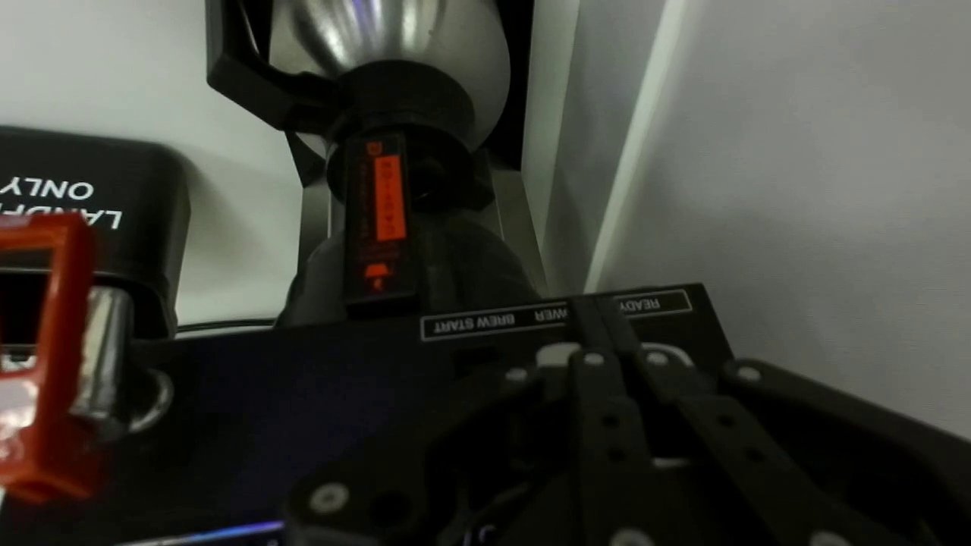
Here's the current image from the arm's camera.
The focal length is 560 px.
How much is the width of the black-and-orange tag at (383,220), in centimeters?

I'd say 2.2 centimeters.

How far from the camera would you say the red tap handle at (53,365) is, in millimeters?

The camera is 121 millimeters from the red tap handle at (53,365).

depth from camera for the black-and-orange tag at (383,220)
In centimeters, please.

About 20.2 centimeters from the camera.

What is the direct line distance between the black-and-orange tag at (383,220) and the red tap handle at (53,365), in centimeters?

Best guess: 10.6 centimeters.

